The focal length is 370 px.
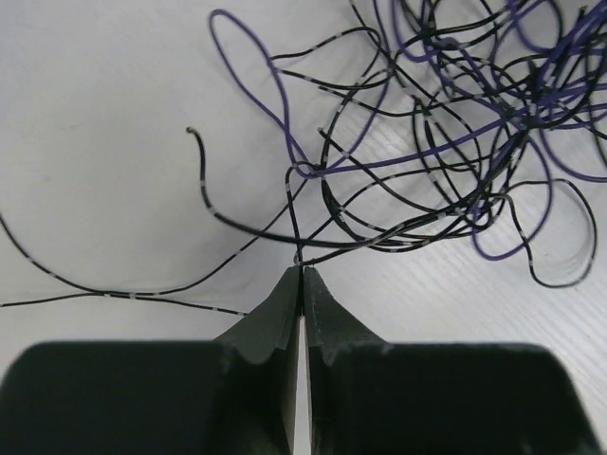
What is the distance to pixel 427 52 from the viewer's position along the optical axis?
15.9 centimetres

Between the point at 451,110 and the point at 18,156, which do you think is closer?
the point at 451,110

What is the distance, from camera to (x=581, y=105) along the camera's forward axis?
15.3cm

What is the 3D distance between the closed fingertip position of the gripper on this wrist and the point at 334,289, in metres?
0.039

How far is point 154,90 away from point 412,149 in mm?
123

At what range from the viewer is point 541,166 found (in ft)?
0.533

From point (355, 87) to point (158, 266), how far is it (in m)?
0.129

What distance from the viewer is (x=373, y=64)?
162 millimetres

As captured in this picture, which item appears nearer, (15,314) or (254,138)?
(254,138)

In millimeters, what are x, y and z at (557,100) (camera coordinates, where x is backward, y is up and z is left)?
(-155, 59, -114)

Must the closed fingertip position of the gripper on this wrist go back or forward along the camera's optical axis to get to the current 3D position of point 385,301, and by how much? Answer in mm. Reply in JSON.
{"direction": "forward", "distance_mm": 31}

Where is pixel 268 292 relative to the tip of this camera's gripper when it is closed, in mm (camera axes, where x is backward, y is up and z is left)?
(-35, -11, 12)

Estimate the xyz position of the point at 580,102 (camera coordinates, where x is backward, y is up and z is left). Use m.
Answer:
(-0.153, 0.057, -0.123)

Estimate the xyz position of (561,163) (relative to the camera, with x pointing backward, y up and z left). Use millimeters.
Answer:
(-161, 33, -120)

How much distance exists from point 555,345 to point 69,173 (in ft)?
0.838

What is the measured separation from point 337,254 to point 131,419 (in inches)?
5.73

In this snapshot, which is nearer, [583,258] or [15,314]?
[583,258]

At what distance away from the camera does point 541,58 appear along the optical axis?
15.1 cm

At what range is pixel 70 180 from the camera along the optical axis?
18.3cm

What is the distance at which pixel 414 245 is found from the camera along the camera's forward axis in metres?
0.174

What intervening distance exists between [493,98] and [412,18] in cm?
5.0

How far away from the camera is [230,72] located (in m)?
0.167

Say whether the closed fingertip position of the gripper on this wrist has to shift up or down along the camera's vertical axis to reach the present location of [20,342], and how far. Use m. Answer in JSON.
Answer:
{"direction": "down", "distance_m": 0.041}

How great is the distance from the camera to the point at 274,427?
5.8 centimetres
